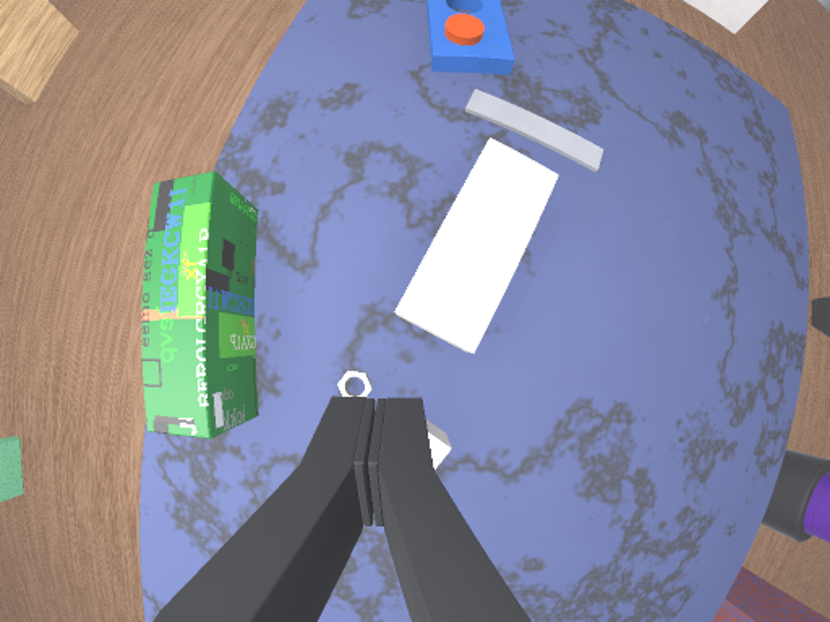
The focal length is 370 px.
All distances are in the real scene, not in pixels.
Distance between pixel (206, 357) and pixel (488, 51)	242 millimetres
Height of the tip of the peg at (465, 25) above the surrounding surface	8 millimetres
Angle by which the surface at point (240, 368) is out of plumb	0°
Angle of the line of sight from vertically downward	5°
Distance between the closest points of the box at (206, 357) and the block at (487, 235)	82 millimetres
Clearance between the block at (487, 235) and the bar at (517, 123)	28 millimetres
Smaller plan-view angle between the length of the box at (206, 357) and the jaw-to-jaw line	88°
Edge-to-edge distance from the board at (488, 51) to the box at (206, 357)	146 millimetres
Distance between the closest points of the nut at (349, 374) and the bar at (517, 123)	172 millimetres
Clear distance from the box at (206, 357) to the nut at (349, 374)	50 millimetres
